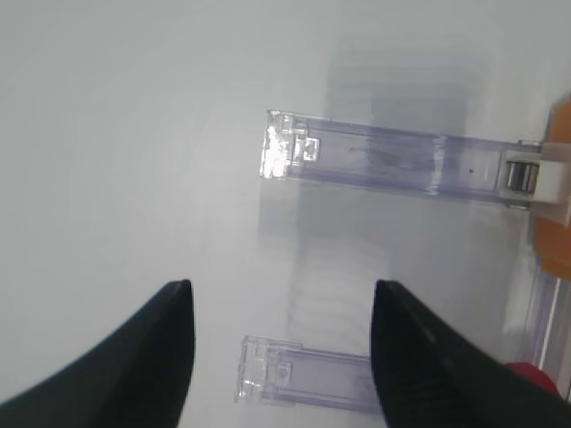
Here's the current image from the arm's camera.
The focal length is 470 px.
Question: Looking at this photo, would you say the cheese @ (562, 192) is nearer to the camera than the surface at (75, 399)?
A: Yes
B: No
Answer: B: No

Question: Estimate the real-world distance between the surface at (325, 268) and the cheese @ (562, 192).
A: 6.6 centimetres
B: 13.1 centimetres
Answer: B: 13.1 centimetres

Question: distance from camera to the surface at (453, 16)?
A: 15.4 centimetres
B: 26.1 centimetres
C: 44.0 centimetres
Answer: B: 26.1 centimetres

